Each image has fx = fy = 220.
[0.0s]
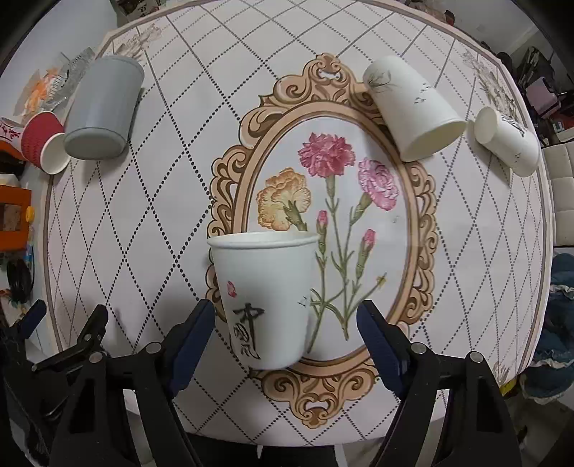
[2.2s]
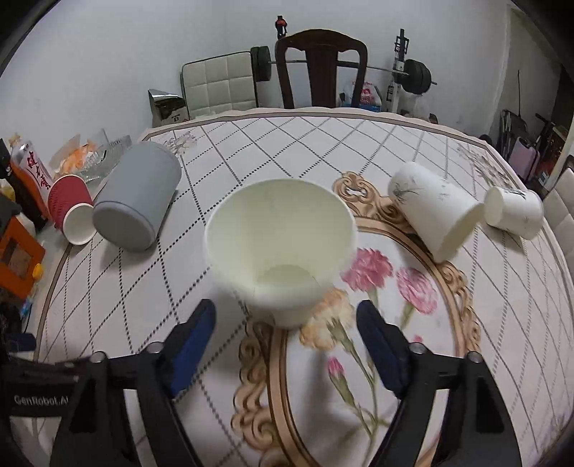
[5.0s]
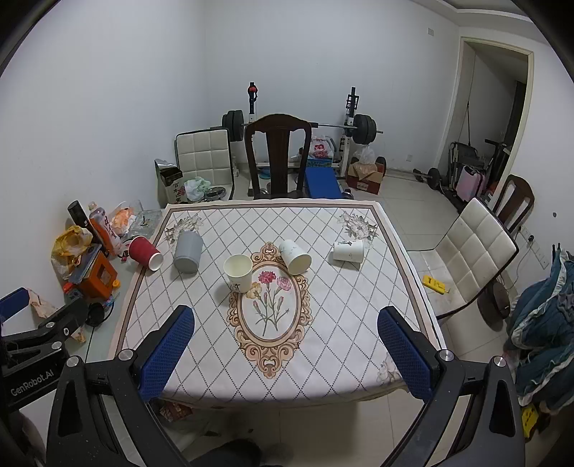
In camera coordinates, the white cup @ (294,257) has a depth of 578 millimetres.
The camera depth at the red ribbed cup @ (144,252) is 579 millimetres.
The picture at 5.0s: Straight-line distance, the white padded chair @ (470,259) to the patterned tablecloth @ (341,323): 863 millimetres.
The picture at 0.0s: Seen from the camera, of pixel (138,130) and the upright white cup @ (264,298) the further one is pixel (138,130).
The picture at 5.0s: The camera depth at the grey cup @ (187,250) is 581 millimetres.
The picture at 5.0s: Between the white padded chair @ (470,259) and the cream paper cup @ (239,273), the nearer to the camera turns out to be the cream paper cup.
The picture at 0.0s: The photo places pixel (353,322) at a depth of 180 millimetres.
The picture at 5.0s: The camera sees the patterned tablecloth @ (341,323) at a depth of 515 millimetres.
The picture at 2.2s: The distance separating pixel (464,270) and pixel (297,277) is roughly 175 millimetres.
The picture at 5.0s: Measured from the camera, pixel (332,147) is 2178 millimetres away.
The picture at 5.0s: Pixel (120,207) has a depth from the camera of 746 millimetres.
